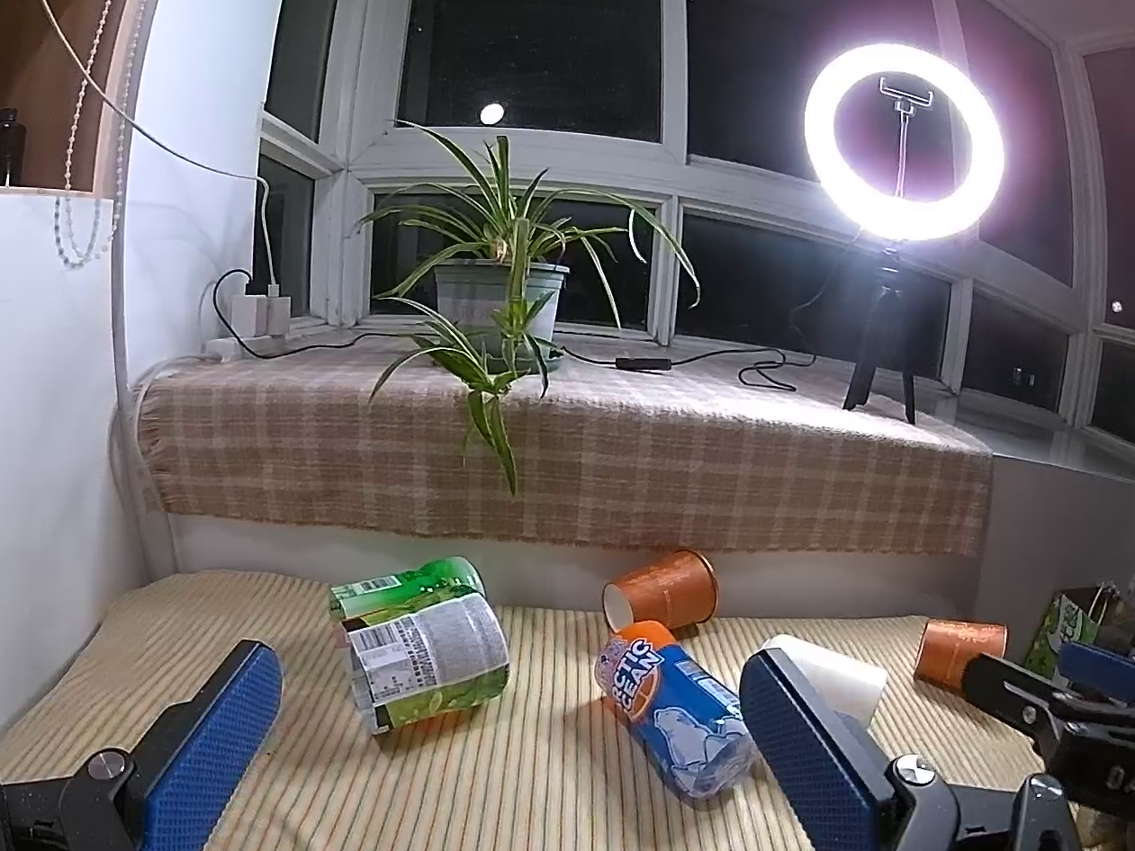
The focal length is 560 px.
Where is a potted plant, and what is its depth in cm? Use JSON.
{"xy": [491, 254], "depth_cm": 52.0}
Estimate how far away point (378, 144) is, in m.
1.011
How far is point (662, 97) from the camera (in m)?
0.971
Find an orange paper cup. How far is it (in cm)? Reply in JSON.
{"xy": [676, 591], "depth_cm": 44.3}
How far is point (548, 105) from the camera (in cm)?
100.4
